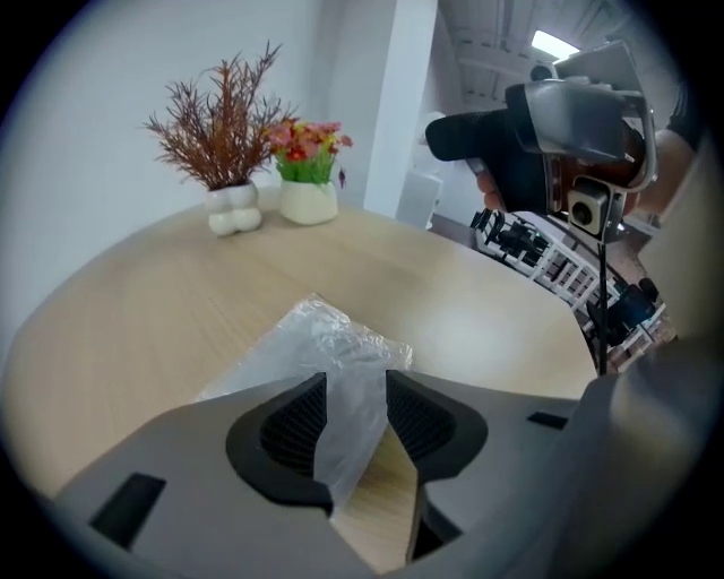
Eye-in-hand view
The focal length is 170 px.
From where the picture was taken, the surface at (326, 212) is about 32.0 centimetres away.
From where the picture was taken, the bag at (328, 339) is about 14.4 centimetres away.
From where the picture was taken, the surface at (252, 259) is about 21.2 centimetres away.
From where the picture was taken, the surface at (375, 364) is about 13.6 centimetres away.
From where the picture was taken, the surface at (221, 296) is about 15.6 centimetres away.
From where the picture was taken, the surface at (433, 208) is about 127.3 centimetres away.
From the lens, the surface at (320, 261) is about 23.0 centimetres away.
